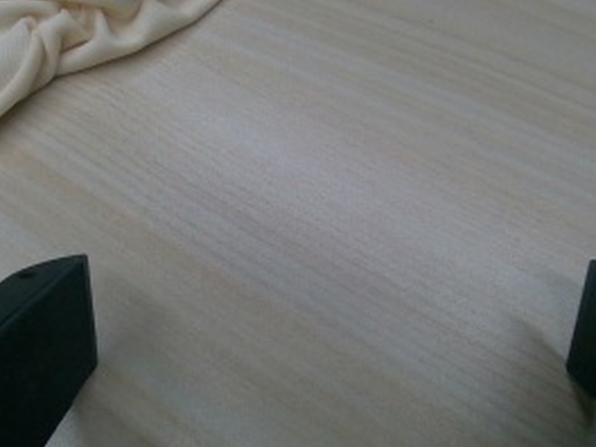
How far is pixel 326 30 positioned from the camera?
0.460ft

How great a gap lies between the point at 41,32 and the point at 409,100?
0.311ft

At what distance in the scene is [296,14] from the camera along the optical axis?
0.143m

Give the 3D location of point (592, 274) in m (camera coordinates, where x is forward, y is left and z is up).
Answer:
(0.080, -0.047, -0.008)

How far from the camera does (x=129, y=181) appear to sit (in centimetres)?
11.4

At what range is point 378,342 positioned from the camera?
9.7 cm

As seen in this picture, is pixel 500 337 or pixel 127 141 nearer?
pixel 500 337

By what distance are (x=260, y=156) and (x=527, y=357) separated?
2.83 inches

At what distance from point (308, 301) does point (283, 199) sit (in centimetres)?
2.5

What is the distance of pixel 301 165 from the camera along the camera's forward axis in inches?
4.62

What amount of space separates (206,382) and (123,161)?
0.057 meters

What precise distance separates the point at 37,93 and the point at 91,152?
26mm

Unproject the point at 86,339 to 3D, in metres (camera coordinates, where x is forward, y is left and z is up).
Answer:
(0.076, 0.033, -0.018)

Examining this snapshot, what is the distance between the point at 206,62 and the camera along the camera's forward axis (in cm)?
13.3

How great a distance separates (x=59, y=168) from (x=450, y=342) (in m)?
0.096

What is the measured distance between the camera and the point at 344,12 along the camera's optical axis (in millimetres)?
144

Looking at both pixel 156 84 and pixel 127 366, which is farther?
pixel 156 84

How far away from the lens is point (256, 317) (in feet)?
0.324

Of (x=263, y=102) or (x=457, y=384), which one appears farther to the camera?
(x=263, y=102)

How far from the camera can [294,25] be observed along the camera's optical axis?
0.140 metres

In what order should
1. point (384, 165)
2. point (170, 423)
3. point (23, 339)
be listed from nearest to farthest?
point (23, 339) < point (170, 423) < point (384, 165)

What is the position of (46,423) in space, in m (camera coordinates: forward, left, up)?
(0.065, 0.034, -0.027)

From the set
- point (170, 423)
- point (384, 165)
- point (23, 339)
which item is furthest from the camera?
point (384, 165)
